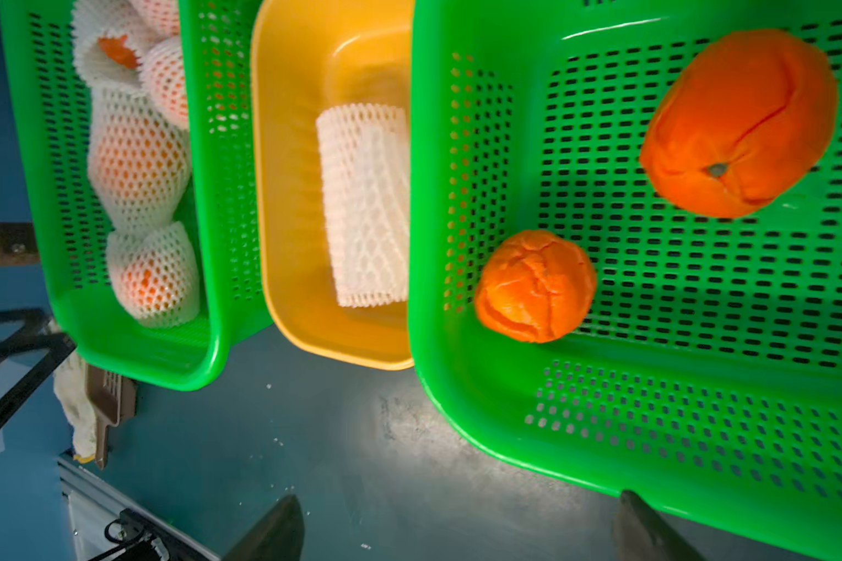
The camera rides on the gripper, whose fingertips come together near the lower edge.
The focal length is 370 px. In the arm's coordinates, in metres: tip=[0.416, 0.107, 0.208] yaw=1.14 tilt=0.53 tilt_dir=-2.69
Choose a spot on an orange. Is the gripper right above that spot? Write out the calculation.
Orange: at (535, 294)
Going straight down, the gripper lands at: (556, 359)
Error right in the picture: about -0.006 m
Error up in the picture: about 0.044 m
Picture right, in the arm's axes = (cos(yaw), sin(yaw)) = (cos(1.14), sin(1.14)) = (0.418, 0.909)
Picture up, in the arm's axes = (-sin(yaw), cos(yaw)) = (-0.909, 0.418)
Move = error right * picture right + error up * picture up = -0.006 * (0.418, 0.909) + 0.044 * (-0.909, 0.418) = (-0.043, 0.013) m
Goal = tip + move = (0.416, 0.107) + (-0.043, 0.013) = (0.373, 0.120) m
Length of the move = sqrt((-0.043)^2 + 0.013^2) = 0.045 m
Lined up (within 0.02 m)? 0.045 >= 0.02, so no
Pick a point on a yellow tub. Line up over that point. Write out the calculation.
Yellow tub: at (329, 49)
Going straight down, the gripper lands at: (556, 359)
Error right in the picture: about -0.186 m
Error up in the picture: about 0.216 m
Picture right, in the arm's axes = (cos(yaw), sin(yaw)) = (cos(1.14), sin(1.14)) = (0.418, 0.909)
Picture up, in the arm's axes = (-sin(yaw), cos(yaw)) = (-0.909, 0.418)
Move = error right * picture right + error up * picture up = -0.186 * (0.418, 0.909) + 0.216 * (-0.909, 0.418) = (-0.274, -0.079) m
Goal = tip + move = (0.416, 0.107) + (-0.274, -0.079) = (0.142, 0.028) m
Length of the move = sqrt((-0.274)^2 + (-0.079)^2) = 0.285 m
Lined up already (within 0.02 m)? 0.285 >= 0.02, so no
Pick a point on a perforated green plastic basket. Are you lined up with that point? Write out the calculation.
Perforated green plastic basket: at (759, 386)
Going straight down, the gripper lands at: (556, 359)
Error right in the picture: about 0.114 m
Error up in the picture: about -0.007 m
Picture right, in the arm's axes = (cos(yaw), sin(yaw)) = (cos(1.14), sin(1.14)) = (0.418, 0.909)
Picture up, in the arm's axes = (-sin(yaw), cos(yaw)) = (-0.909, 0.418)
Move = error right * picture right + error up * picture up = 0.114 * (0.418, 0.909) + (-0.007) * (-0.909, 0.418) = (0.054, 0.101) m
Goal = tip + move = (0.416, 0.107) + (0.054, 0.101) = (0.470, 0.208) m
Length of the move = sqrt(0.054^2 + 0.101^2) = 0.115 m
Lined up (within 0.02 m)? 0.115 >= 0.02, so no
